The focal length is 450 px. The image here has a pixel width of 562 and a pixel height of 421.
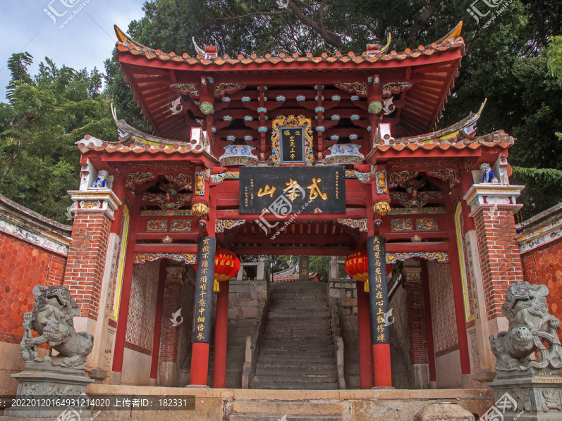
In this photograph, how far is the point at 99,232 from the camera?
23.2 ft

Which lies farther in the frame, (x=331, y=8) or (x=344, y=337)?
(x=331, y=8)

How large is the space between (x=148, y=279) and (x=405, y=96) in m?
6.69

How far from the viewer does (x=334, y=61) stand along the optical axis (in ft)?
25.7

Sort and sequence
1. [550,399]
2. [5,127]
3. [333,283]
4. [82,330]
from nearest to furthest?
[550,399] → [82,330] → [5,127] → [333,283]

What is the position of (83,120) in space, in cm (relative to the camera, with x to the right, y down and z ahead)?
(-623, -286, 1416)

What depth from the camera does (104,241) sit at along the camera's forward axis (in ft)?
23.7

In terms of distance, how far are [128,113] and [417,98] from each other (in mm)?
10938

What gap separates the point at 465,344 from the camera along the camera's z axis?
24.5ft

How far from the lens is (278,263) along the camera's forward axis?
86.1 feet

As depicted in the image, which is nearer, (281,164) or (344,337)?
(281,164)

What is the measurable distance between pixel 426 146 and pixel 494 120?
7.76 meters

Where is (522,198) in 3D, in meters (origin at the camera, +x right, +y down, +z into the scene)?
(6.52, -0.33, 12.03)

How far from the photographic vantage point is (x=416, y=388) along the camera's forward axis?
994 cm

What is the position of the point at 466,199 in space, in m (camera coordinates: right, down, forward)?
(3.08, -0.18, 7.42)

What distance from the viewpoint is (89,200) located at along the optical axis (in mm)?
7240

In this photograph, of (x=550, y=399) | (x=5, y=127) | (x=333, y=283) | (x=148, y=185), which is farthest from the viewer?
(x=333, y=283)

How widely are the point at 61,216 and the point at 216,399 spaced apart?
335 inches

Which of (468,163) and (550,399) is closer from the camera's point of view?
(550,399)

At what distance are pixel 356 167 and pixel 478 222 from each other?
2.15m

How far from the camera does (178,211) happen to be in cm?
860

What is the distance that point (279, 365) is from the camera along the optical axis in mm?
10555

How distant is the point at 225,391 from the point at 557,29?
48.9 ft
